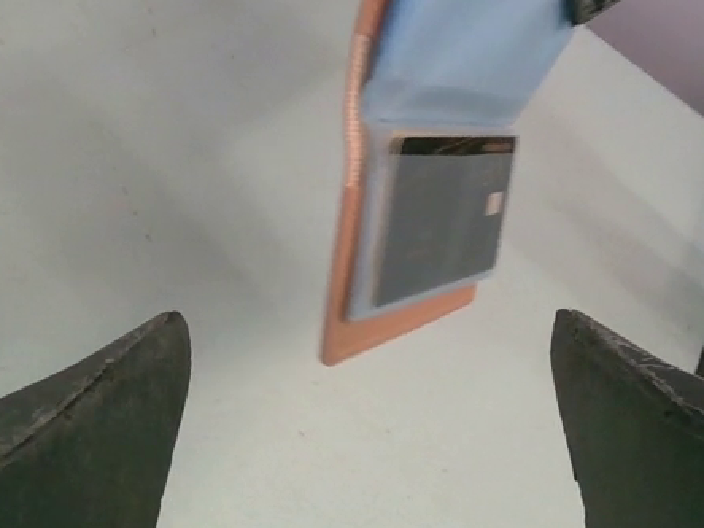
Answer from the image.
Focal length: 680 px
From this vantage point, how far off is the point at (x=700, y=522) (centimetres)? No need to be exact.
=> around 8 centimetres
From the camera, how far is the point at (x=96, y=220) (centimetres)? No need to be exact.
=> around 34 centimetres
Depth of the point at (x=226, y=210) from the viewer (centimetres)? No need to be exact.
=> around 37 centimetres
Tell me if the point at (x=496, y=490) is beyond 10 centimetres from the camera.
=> yes
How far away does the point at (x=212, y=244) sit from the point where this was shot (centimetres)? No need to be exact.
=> around 35 centimetres
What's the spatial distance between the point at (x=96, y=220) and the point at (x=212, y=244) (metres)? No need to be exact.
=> around 0.06 metres
